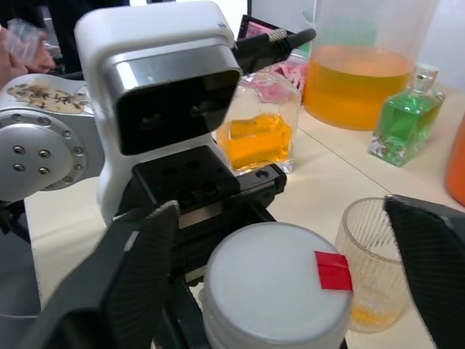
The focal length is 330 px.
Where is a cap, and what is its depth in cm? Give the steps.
Pixel: (278, 281)
Edges: (201, 305), (350, 305)
Span in pixels = 350 - 201 = 149 px
True span ≈ 4.2 cm
Distance = focal length · true span / span in pixels = 330 · 4.2 / 149 = 9.3 cm
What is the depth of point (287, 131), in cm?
40.0
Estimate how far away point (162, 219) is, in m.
0.089
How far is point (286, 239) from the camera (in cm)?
10.6
